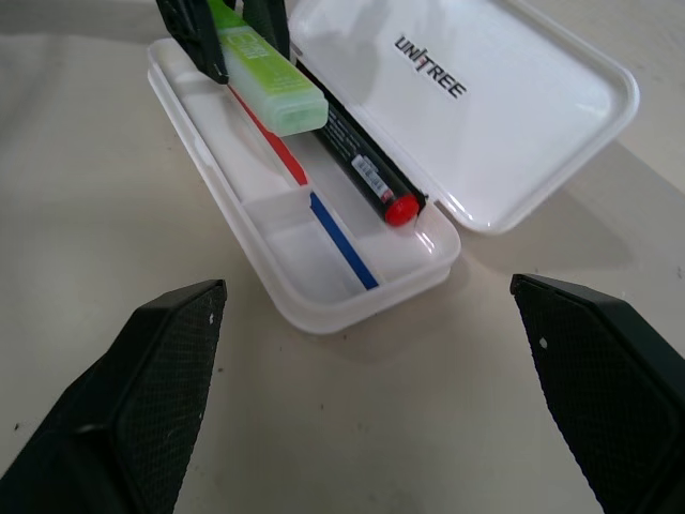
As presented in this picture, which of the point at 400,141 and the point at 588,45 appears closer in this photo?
the point at 588,45

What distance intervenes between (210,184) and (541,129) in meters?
0.145

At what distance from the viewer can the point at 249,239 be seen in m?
0.172

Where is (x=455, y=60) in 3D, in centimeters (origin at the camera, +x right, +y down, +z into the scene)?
(5.8, -9.6, 20.5)

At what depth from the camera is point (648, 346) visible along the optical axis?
6.4 centimetres

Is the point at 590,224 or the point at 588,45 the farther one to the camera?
the point at 590,224

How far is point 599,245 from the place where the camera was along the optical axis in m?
0.224

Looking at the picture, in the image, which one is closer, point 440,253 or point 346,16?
point 440,253

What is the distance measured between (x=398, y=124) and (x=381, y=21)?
0.064 meters

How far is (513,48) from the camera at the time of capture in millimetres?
189

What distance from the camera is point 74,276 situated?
0.169 m

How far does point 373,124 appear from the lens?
224mm

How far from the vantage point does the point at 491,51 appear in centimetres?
19.5

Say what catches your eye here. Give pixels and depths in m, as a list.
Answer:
- red marker [359,167]: 0.202 m

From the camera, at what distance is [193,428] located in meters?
0.078

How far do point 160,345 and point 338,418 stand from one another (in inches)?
3.83

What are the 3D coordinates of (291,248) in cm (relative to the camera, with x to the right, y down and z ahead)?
(-2.1, -0.3, 19.2)

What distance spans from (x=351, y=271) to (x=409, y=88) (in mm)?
103
